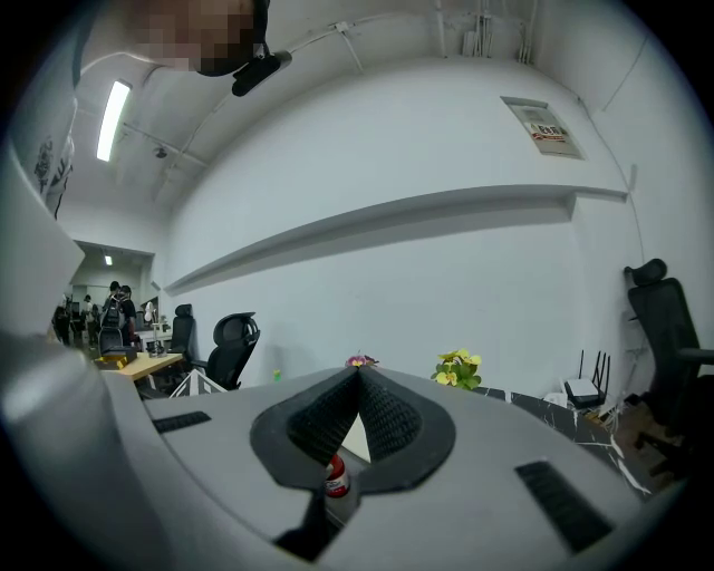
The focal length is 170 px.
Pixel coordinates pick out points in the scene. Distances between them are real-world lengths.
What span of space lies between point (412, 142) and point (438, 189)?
339mm

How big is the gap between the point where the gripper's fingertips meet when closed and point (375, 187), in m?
0.86

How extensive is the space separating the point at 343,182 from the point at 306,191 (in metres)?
0.24

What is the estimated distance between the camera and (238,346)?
71.2cm

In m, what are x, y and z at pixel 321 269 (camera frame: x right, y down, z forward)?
(-0.226, -0.091, 1.019)

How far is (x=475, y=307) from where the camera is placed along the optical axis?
0.74 metres

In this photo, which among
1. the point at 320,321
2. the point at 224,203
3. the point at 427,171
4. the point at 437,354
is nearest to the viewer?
the point at 427,171

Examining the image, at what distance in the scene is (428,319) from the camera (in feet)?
2.65

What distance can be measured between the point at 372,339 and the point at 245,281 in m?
1.12

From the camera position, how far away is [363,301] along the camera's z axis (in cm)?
92.2

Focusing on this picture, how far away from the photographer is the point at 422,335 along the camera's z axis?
0.81 m

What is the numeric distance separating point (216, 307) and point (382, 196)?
5.902ft

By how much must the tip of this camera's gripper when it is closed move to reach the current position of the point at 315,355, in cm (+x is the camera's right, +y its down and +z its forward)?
(-26.9, 40.0, 89.9)

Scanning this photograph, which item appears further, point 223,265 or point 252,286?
point 223,265

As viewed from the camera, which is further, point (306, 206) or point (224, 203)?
point (224, 203)

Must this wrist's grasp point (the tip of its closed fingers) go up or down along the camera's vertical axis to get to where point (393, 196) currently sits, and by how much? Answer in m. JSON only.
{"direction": "up", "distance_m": 0.468}

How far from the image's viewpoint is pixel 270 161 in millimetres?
1074

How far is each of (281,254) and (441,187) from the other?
3.497 feet

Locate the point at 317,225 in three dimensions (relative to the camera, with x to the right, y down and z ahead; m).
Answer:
(-0.236, -0.334, 0.921)

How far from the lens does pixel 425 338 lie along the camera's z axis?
0.81 meters

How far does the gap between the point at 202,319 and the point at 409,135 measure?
8.374 ft

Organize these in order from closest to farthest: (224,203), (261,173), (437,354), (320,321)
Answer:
1. (437,354)
2. (320,321)
3. (261,173)
4. (224,203)

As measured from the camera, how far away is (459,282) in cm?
77.1

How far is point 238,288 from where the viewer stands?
1.29 meters

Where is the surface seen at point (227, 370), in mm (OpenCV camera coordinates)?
(-700, 463, 703)

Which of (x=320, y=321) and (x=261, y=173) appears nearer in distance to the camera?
(x=320, y=321)

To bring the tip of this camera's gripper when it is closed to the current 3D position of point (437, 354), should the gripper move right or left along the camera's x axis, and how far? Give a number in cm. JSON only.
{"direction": "right", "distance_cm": 41.3}
